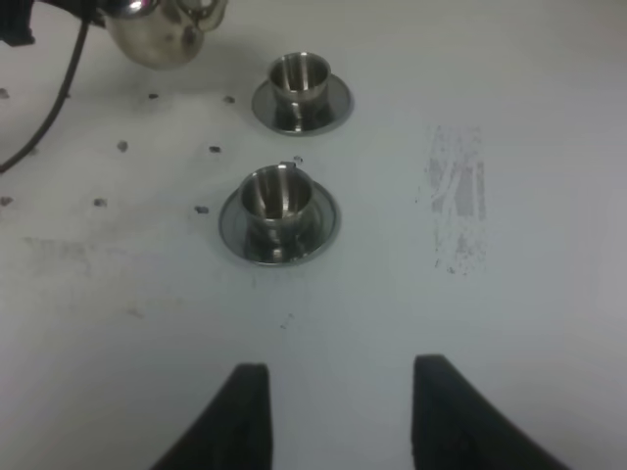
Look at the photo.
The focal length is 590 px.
Should the arm shift up or down, in the image from its camera, to be aimed at the stainless steel teapot?
It's up.
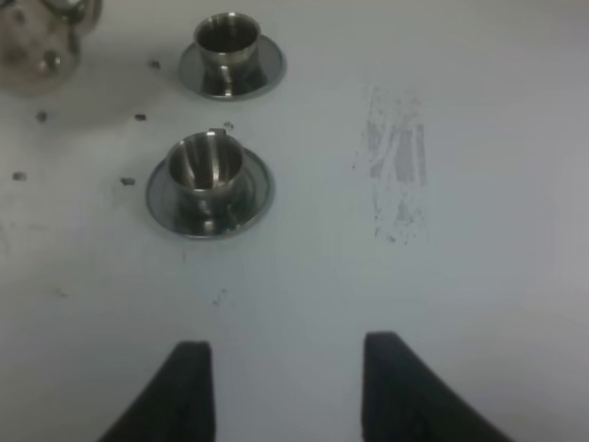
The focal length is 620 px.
Should the arm shift up or down, in the image from its camera, to be aimed at the stainless steel teapot?
It's up.
